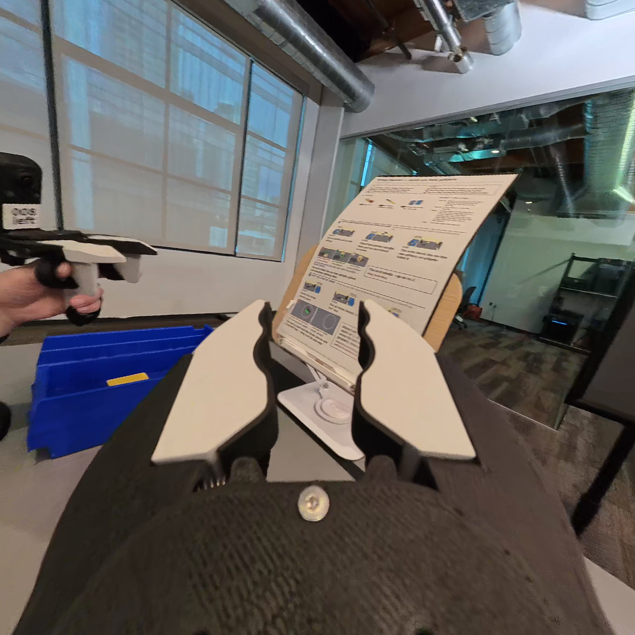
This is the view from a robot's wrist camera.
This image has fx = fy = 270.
Question: Could you check which is nearer to the camera, the spot at (47, 275) or the spot at (68, 322)?
(A) the spot at (47, 275)
(B) the spot at (68, 322)
Answer: (A) the spot at (47, 275)

Question: Compared to the spot at (517, 444), how much farther from the lens is the spot at (454, 55)?
(A) 448 mm
(B) 2101 mm
(C) 970 mm
Answer: (B) 2101 mm

Question: Let me know how far beyond the spot at (350, 350) the spot at (576, 512) sits along the viewing direction.
(A) 75 mm
(B) 123 mm
(C) 335 mm
(D) 203 mm
Answer: (D) 203 mm

Question: what is distance of the spot at (574, 183) to the camera
(A) 12928 mm
(B) 7690 mm
(C) 21735 mm
(D) 4574 mm
Answer: (D) 4574 mm

Question: Straight-line distance, the spot at (47, 275) to the spot at (517, 444)?
(A) 421 mm
(B) 228 mm
Answer: (A) 421 mm

